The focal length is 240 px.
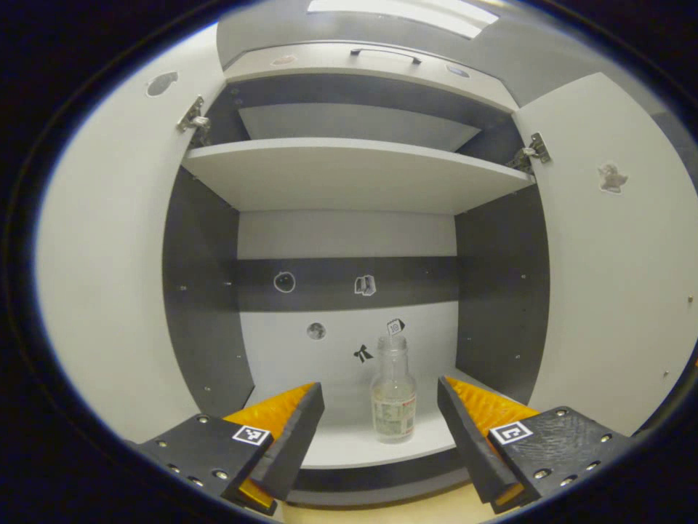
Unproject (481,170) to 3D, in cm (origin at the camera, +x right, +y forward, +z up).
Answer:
(18.9, 27.6, 15.5)

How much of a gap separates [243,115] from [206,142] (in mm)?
175

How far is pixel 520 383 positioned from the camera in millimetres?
279

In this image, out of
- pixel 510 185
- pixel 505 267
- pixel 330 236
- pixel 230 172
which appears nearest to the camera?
pixel 230 172

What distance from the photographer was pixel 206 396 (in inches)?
9.40

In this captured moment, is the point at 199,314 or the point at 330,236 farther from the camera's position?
the point at 330,236

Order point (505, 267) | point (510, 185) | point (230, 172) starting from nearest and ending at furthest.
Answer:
point (230, 172) < point (510, 185) < point (505, 267)

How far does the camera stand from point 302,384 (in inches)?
17.03

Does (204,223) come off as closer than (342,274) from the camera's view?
Yes

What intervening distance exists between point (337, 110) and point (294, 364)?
0.590 m

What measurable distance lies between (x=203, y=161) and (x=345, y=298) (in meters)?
0.372

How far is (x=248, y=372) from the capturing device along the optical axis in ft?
1.354

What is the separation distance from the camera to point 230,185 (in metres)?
0.310

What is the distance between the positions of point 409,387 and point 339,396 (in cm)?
22.3

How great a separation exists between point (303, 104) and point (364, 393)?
2.211 ft

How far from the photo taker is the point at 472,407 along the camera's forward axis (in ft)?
0.307

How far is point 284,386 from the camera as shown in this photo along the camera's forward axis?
0.425m

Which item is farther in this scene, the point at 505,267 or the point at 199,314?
the point at 505,267

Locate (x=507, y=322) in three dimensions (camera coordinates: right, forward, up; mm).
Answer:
(292, 348, -130)

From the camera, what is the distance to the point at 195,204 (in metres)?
0.278

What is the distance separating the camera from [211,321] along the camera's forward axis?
1.079 ft

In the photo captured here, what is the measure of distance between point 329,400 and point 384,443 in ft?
0.591

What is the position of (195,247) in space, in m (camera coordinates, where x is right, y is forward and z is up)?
(-0.230, 0.293, 0.026)
